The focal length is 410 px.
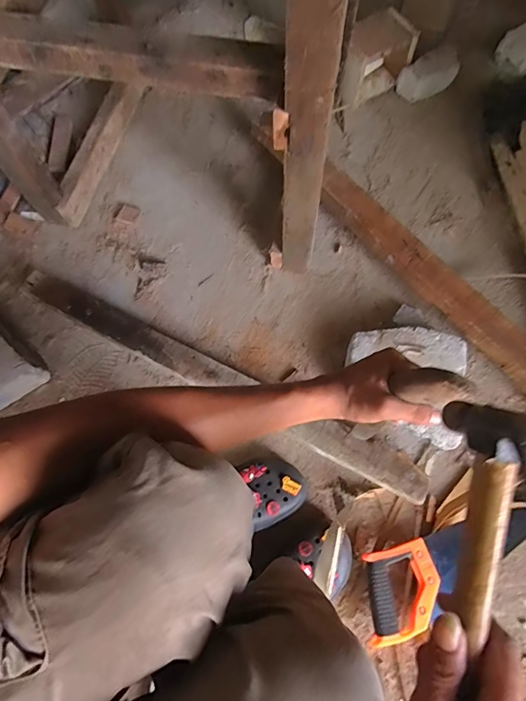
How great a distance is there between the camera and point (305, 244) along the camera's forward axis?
76.0 cm

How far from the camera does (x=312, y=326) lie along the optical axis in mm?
803

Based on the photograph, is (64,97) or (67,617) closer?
(67,617)

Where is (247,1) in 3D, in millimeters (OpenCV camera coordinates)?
(-42, -959, 1129)

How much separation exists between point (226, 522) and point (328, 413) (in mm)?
202

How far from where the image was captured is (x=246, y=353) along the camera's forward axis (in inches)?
30.94

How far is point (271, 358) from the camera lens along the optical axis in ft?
2.560

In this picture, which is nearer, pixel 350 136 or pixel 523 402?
pixel 523 402

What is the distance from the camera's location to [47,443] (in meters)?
0.279

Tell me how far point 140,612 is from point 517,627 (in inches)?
27.18

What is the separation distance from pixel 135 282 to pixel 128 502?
2.251ft

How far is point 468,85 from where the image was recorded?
3.295 ft

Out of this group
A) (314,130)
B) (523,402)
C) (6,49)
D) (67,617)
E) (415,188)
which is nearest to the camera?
(67,617)

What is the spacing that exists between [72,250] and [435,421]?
2.561 feet

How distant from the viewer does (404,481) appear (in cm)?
66.0

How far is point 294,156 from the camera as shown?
1.851 ft

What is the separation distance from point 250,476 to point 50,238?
653 mm

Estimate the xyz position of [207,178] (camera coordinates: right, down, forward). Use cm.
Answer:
(-12.5, -39.2, 93.7)

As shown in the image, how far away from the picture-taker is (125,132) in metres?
0.959

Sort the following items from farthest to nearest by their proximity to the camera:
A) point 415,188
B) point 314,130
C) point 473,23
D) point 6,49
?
1. point 473,23
2. point 415,188
3. point 6,49
4. point 314,130

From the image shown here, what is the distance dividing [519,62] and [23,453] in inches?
51.23

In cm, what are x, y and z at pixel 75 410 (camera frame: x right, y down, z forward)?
(-14.0, 4.5, 30.6)
